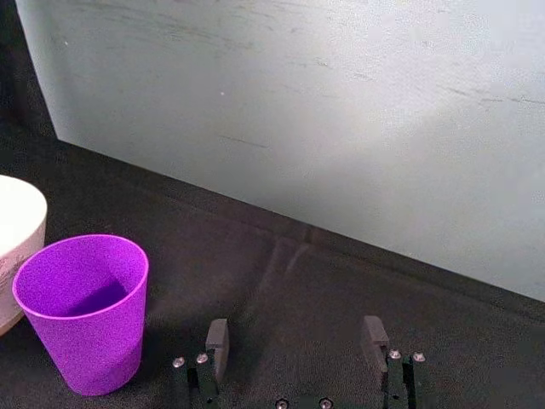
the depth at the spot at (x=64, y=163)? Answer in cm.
43.2 centimetres
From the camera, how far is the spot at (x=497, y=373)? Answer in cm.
26.2 centimetres
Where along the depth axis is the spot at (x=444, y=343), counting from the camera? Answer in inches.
11.0 inches
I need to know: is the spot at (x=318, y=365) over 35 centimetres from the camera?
no
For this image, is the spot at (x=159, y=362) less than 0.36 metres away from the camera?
yes
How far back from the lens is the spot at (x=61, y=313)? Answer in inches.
7.8 inches
